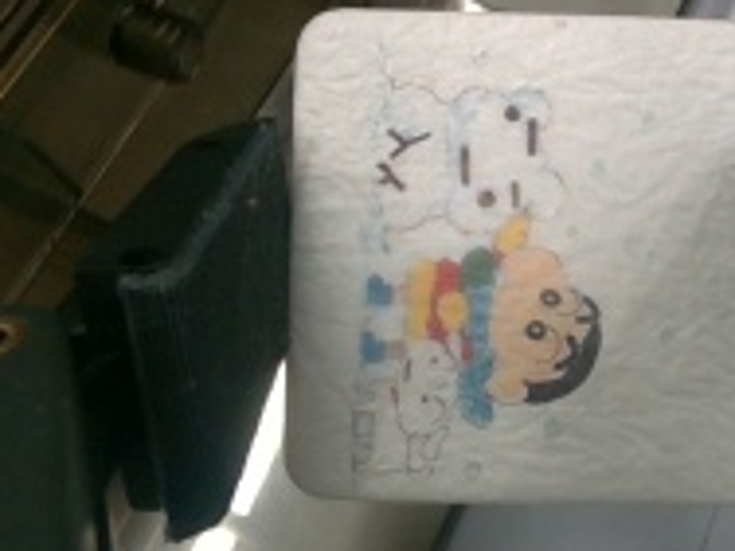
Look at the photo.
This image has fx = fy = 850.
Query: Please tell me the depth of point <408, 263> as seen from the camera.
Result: 10.5 cm.
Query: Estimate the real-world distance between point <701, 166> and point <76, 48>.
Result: 8.7 cm.
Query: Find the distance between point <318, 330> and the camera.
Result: 10.6 cm.
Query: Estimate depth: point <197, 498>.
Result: 8.6 cm.
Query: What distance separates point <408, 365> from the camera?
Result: 10.4 cm.
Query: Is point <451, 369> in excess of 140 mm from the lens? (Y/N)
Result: N.
